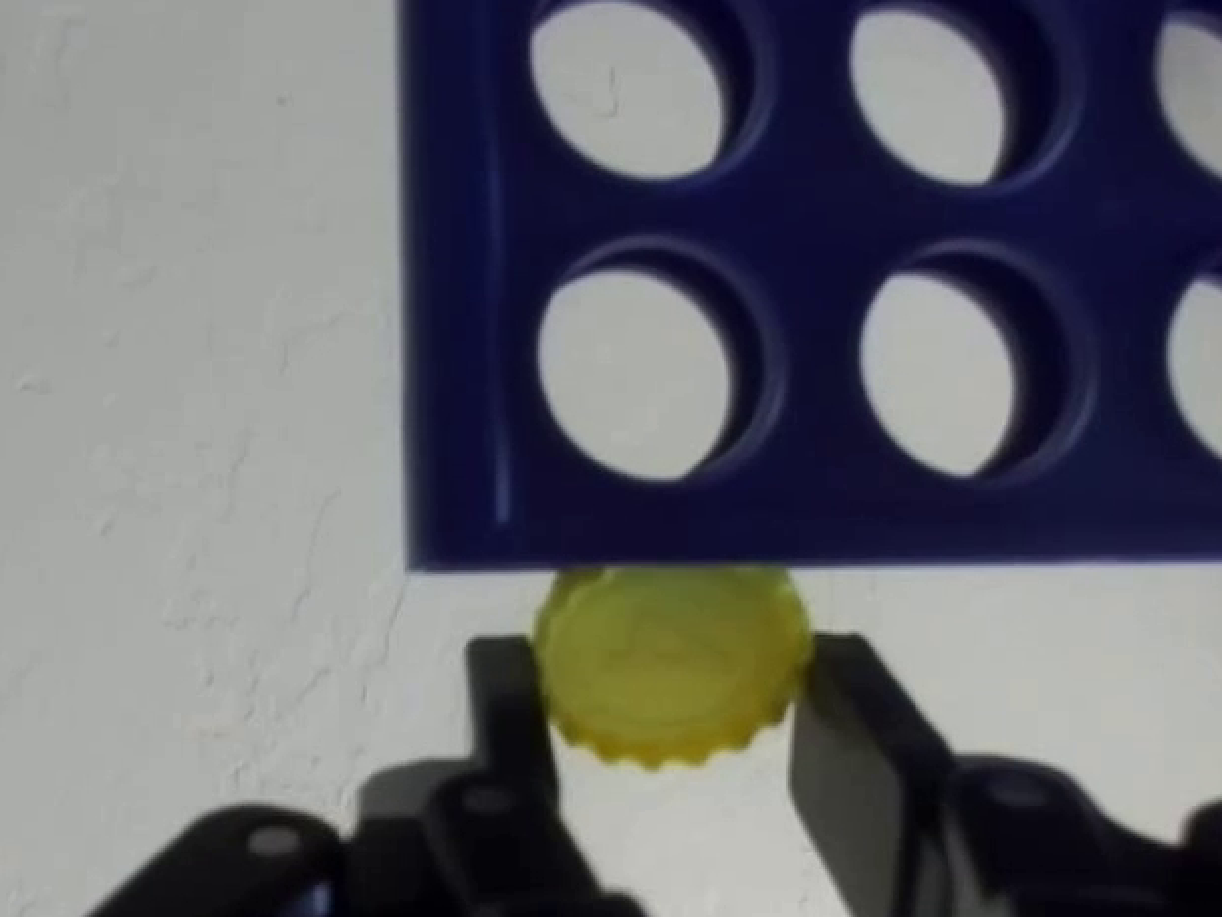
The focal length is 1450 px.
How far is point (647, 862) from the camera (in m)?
0.40
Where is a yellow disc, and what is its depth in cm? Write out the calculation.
Position in the image: (671, 642)
Edges: (538, 668), (806, 664)
Span in pixels = sqrt((806 - 538)**2 + (668 - 664)**2) = 268 px
Physical span ~ 3.0 cm
Distance from the camera = focal length * physical span / span in pixels = 1450 * 3.0 / 268 = 16.2 cm
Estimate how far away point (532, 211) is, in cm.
14.8
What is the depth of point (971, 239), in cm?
15.4
